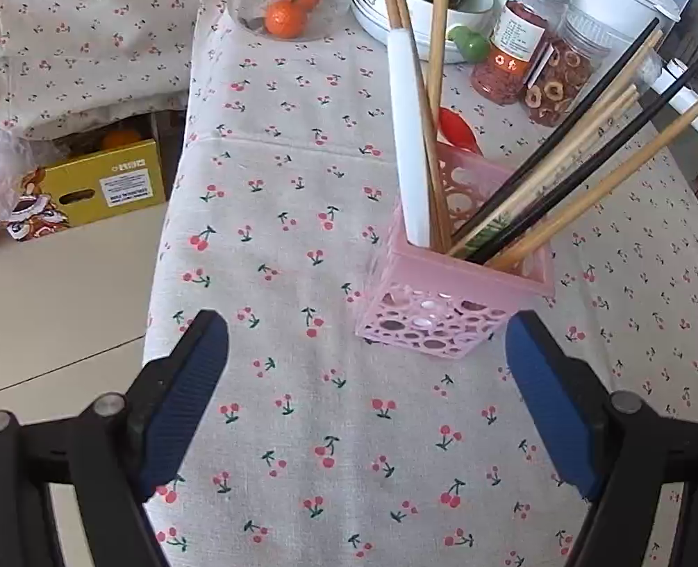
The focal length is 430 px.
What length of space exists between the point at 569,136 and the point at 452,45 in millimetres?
247

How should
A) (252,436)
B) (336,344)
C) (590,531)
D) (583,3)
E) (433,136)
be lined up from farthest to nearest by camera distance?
(583,3) > (336,344) > (252,436) > (433,136) > (590,531)

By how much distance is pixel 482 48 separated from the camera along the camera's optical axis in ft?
1.11

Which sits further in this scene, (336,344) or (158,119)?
(158,119)

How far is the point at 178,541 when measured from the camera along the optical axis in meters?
0.18

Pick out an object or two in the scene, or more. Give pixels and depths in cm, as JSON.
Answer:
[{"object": "holder", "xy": [457, 297], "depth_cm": 19.8}, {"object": "desk", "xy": [314, 498], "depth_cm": 20.5}]

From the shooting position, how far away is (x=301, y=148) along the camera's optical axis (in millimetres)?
312

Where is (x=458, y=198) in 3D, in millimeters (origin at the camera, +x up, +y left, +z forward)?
(47, -62, 234)

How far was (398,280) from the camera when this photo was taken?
0.19m

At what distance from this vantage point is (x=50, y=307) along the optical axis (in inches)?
19.79

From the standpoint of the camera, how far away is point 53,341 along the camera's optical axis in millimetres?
484

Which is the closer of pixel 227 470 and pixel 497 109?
pixel 227 470

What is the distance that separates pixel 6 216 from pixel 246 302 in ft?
1.28

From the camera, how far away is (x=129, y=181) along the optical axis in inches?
21.33

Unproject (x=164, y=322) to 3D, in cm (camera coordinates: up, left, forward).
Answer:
(-2.6, 10.8, 23.4)

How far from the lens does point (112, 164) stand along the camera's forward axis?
50.1 centimetres

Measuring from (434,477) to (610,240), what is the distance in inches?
10.78

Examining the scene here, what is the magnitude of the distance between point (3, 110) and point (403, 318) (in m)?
0.51
